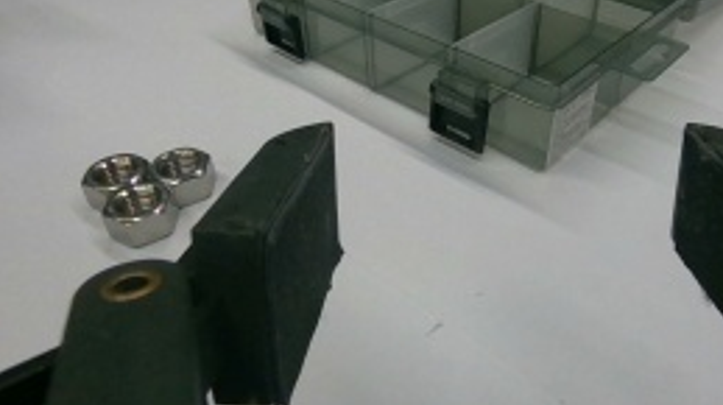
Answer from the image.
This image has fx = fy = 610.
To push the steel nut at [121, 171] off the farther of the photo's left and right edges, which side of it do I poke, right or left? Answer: left
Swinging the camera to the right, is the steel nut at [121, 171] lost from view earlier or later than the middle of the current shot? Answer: earlier
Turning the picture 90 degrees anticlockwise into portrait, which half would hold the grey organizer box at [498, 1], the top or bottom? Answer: top
